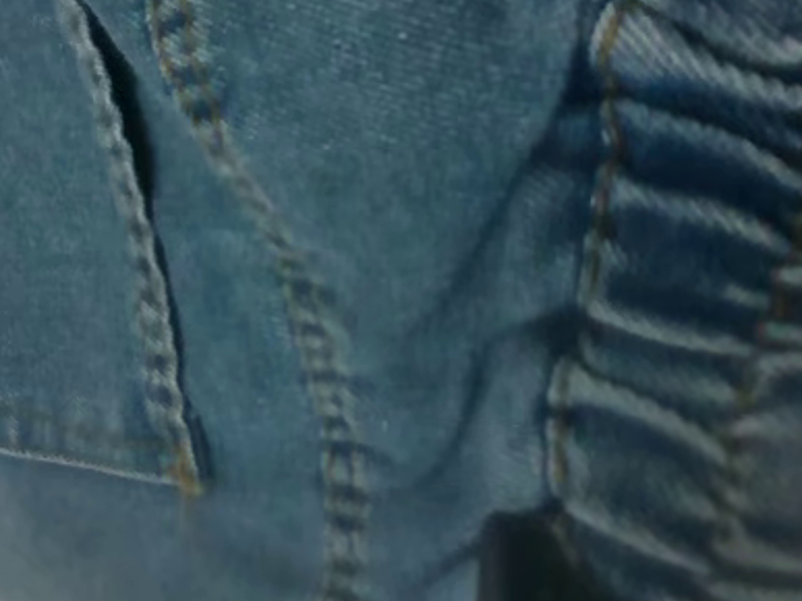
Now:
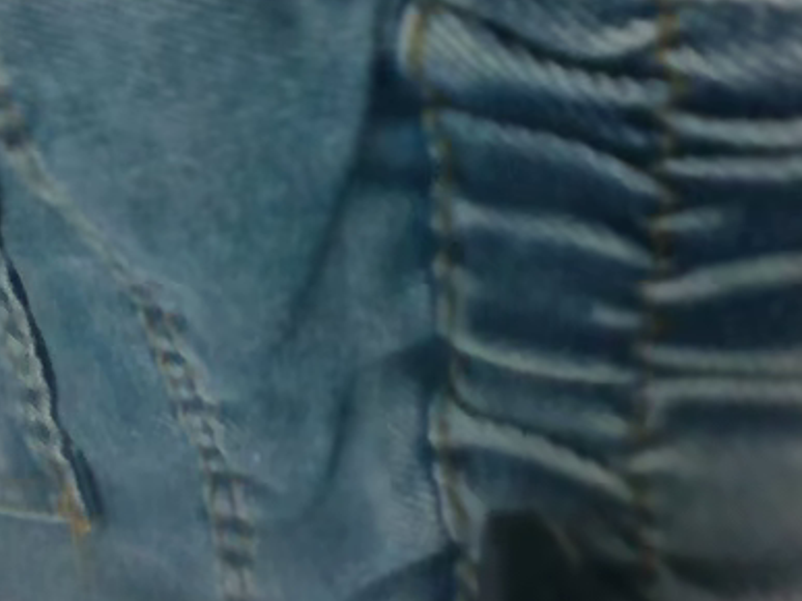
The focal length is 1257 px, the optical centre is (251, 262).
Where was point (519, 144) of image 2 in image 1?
[691, 134]
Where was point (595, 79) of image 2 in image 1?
[769, 84]
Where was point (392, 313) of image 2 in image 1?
[537, 281]
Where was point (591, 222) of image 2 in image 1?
[751, 207]
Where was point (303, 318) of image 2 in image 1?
[452, 282]
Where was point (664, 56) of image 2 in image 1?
out of view
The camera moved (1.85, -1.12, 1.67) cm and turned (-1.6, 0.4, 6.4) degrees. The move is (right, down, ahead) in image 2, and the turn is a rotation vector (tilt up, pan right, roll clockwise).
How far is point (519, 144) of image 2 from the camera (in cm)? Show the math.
Match in image 1: (691, 134)
Lens distortion: small
With the camera's turn undone = (691, 134) rotated by (1.6, -0.4, -6.4) degrees = (664, 51)
Parallax in x = 664 - 519 = 145 px
Pixels from centre = 664 - 251 = 413 px
Depth = (focal length * move right - pixels from centre * move ahead) / parallax = (1257 * 1.85 - 413 * 1.67) / 145 = (2325.45 - 689.71) / 145 = 1635.74 / 145 = 11.3 cm
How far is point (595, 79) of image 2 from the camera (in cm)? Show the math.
Match in image 1: (769, 84)
Lens distortion: small
With the camera's turn undone = (769, 84) rotated by (1.6, -0.4, -6.4) degrees = (736, -8)
Parallax in x = 736 - 595 = 141 px
Pixels from centre = 736 - 251 = 485 px
Depth = (focal length * move right - pixels from centre * move ahead) / parallax = (1257 * 1.85 - 485 * 1.67) / 141 = (2325.45 - 809.95) / 141 = 1515.5 / 141 = 10.7 cm
